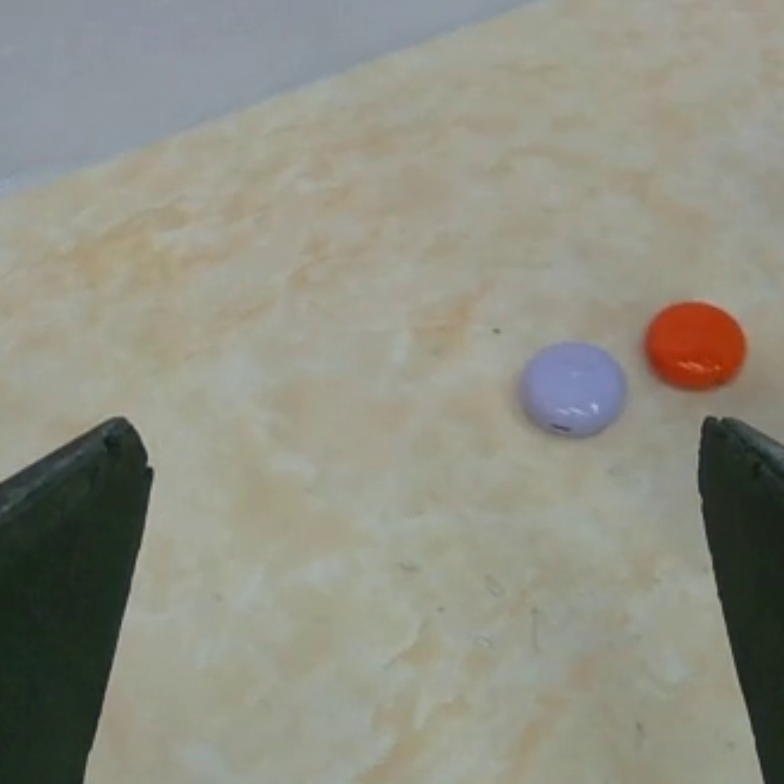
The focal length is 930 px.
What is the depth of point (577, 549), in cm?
40.5
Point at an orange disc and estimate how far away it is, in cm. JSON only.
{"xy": [697, 344], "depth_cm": 45.2}
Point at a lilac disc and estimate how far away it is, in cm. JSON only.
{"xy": [573, 389], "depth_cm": 43.9}
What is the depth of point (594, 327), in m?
0.490
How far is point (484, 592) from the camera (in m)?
0.394
